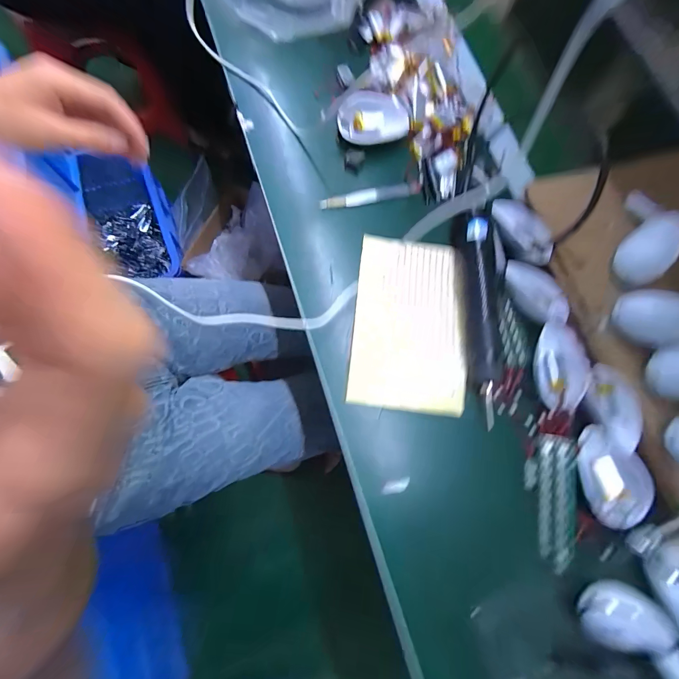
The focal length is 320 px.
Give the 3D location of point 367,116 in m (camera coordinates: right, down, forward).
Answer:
(0.034, -0.270, 0.384)

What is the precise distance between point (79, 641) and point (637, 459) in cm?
136.4

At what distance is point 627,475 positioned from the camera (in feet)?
0.99

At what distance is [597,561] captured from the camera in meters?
0.31

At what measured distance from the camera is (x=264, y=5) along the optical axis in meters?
0.44

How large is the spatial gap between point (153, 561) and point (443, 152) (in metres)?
1.37

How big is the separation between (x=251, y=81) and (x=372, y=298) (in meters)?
0.32

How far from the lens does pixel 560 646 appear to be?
0.942 feet

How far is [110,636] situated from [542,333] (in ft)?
4.32

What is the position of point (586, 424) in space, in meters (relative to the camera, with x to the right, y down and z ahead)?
(0.250, 0.086, 0.321)

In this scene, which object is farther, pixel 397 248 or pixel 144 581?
pixel 144 581

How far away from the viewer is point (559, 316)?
34.3 cm

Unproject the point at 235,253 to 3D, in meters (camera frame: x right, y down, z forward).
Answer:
(-0.264, -0.218, 0.802)

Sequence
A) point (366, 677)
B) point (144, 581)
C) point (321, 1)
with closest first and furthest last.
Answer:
point (321, 1), point (366, 677), point (144, 581)

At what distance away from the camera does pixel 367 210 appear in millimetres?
378

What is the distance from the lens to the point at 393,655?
886mm

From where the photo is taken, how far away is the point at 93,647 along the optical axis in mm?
861

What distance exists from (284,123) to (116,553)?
1317 mm

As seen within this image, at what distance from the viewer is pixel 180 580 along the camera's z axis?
1.02m

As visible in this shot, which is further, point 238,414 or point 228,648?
point 228,648

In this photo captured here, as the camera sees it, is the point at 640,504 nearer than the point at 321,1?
Yes

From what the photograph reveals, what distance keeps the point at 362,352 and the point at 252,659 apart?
3.574 feet

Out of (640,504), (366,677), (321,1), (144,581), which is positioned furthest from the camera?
(144,581)
